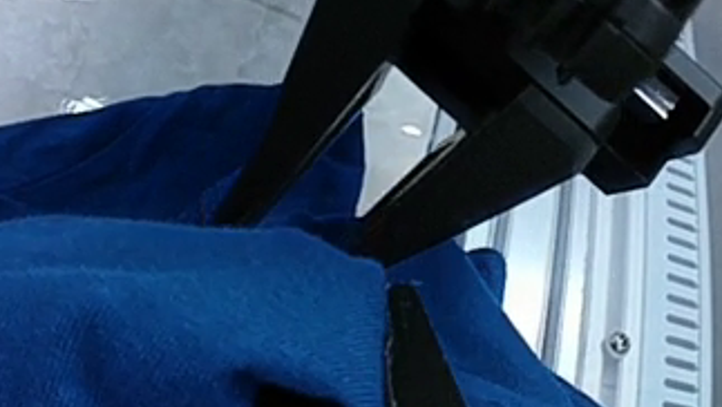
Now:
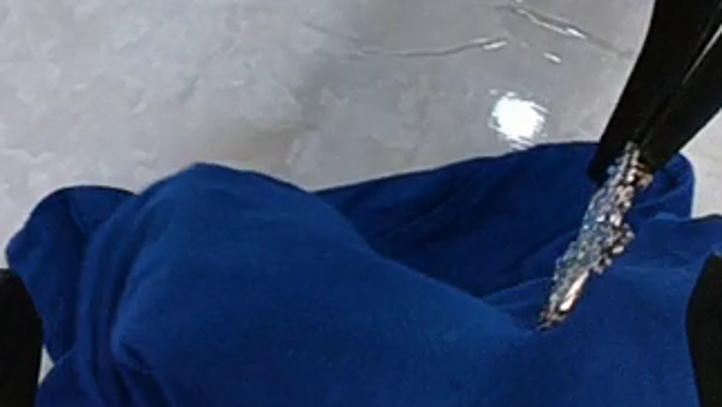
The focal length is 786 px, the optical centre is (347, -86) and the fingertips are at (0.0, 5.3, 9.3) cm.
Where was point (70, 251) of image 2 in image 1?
out of view
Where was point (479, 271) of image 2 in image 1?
[158, 207]
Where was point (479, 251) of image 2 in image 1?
[156, 189]
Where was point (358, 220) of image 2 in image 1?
[24, 161]
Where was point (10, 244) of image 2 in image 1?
out of view
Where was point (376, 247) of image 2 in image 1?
[47, 191]
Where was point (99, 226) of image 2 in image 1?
out of view
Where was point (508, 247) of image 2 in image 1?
[185, 184]
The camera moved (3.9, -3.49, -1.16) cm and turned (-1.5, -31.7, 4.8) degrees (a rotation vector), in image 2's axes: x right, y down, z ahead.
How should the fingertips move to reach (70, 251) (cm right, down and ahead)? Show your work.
Same point in image 1: out of view, so can't triangulate
Depth by eye ≈ 27.7 cm
Right of the camera ≈ -10.9 cm
Down from the camera ≈ 13.3 cm
Offset = (right, down, depth) − fingertips = (-10.9, 13.3, 27.7) − (0.0, 5.3, 9.3) = (-10.9, 8.0, 18.4) cm
Between the fingers? no
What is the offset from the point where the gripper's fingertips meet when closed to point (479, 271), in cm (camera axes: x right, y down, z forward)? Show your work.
Same point in image 1: (158, 207)
Lens distortion: too large to triangulate
Depth by eye ≈ 27.0 cm
Right of the camera ≈ 4.9 cm
Down from the camera ≈ 13.3 cm
Offset = (right, down, depth) − fingertips = (4.9, 13.3, 27.0) − (0.0, 5.3, 9.3) = (4.9, 8.0, 17.7) cm
Between the fingers? no
